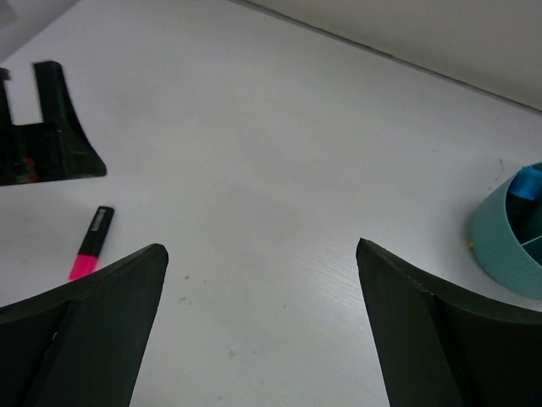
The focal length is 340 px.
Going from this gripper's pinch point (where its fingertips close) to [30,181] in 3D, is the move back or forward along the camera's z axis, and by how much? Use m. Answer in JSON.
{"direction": "forward", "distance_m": 0.131}

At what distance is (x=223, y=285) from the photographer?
0.422 m

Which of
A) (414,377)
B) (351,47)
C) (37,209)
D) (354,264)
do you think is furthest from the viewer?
(351,47)

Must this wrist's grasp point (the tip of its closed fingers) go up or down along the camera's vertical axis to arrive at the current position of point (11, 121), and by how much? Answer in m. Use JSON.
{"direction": "up", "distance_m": 0.087}

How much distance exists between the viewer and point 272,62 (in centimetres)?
58.7

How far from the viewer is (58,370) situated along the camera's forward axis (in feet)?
0.246

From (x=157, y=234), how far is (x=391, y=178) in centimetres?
33.9

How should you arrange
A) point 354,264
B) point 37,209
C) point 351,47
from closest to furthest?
point 354,264 → point 37,209 → point 351,47

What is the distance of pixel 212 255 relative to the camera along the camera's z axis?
1.438 feet

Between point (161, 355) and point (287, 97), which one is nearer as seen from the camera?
point (161, 355)

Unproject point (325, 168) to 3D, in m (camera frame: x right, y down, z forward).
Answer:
(0.078, -0.055, 0.492)

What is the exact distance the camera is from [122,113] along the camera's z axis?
54.4 cm

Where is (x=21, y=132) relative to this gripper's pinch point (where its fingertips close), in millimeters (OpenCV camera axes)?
(-204, -80, 126)

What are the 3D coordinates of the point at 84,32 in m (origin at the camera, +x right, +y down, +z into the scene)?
(-0.359, -0.330, 0.630)

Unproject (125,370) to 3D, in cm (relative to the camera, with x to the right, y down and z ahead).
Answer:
(-4.8, 5.4, 10.8)

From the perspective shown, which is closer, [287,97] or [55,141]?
[55,141]

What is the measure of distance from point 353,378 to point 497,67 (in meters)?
0.517

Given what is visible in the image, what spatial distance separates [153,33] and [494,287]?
2.267ft

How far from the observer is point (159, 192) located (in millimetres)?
480

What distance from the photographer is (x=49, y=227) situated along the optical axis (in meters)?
0.460

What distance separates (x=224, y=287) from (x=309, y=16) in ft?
1.717

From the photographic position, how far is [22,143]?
0.275 meters

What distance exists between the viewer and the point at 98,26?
638 mm

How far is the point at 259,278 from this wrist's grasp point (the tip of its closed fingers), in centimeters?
28.5

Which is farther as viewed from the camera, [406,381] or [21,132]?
[21,132]

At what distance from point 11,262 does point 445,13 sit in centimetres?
71.5

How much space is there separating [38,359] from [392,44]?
0.662m
